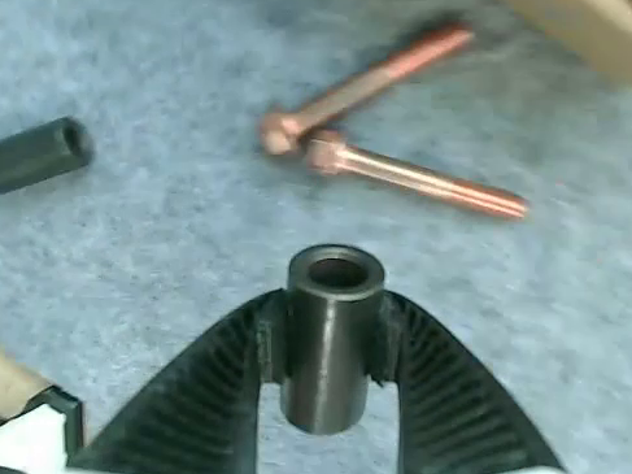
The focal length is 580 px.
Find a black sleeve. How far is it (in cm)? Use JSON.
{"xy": [331, 342], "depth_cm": 11.2}
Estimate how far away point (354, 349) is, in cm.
11.5
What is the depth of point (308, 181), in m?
0.203
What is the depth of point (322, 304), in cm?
10.9
